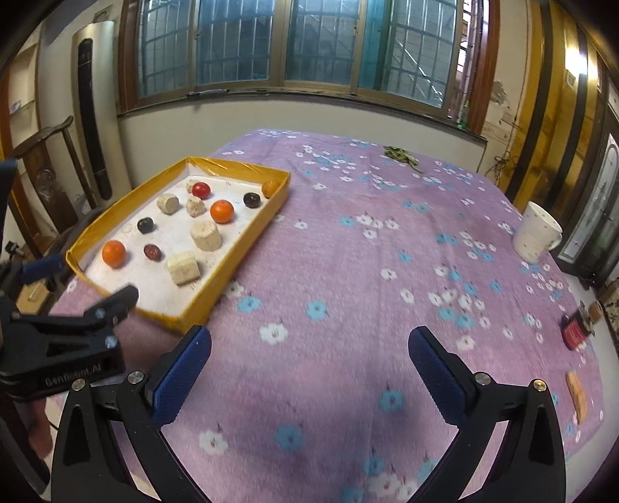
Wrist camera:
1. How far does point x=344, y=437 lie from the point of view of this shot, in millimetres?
145 mm.
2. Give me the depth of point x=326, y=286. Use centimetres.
26.3 cm.
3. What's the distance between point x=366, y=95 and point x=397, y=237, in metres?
1.289 m.
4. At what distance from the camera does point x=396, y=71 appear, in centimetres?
107.5 cm.
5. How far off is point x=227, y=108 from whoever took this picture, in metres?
1.229 m.
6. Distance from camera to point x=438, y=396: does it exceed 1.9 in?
Yes.
